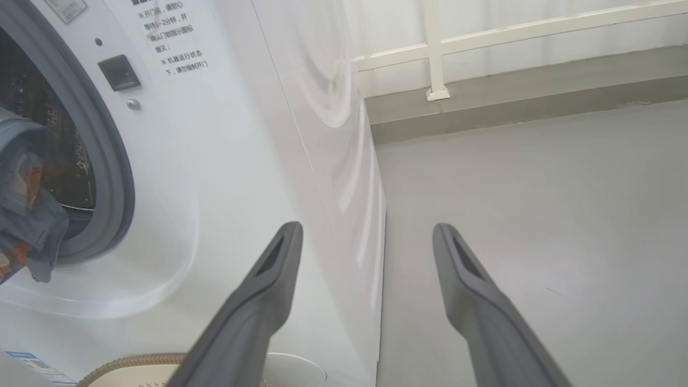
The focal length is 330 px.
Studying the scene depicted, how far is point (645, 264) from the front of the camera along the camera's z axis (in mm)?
503

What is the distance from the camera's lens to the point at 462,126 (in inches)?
39.74

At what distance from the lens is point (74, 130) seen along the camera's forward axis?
0.294m

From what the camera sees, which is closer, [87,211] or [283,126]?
[283,126]

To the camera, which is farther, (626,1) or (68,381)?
(626,1)

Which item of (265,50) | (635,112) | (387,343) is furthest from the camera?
(635,112)

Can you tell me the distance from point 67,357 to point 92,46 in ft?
1.623

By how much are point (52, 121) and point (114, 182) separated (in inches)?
3.12

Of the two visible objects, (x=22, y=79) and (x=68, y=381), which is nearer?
(x=22, y=79)

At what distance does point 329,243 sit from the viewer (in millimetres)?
325

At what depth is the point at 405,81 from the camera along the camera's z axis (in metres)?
1.169

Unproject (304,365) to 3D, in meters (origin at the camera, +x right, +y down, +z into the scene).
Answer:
(-0.050, 0.214, 0.405)

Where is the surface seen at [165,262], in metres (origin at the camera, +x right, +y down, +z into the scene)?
(-0.186, 0.072, 0.345)

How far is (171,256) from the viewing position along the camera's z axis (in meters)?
0.337

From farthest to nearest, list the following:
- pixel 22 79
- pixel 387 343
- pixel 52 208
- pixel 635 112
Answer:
pixel 635 112 → pixel 387 343 → pixel 52 208 → pixel 22 79

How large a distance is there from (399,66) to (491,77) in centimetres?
32.3

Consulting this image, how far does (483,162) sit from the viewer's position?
85.0cm

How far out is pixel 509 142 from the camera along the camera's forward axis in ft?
2.948

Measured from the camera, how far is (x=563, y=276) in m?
0.527

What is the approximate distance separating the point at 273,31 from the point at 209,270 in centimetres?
21.9

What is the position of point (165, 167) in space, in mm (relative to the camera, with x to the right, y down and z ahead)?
(-146, -21, 276)

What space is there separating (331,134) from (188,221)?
17.5 cm

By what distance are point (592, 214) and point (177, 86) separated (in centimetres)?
72.0
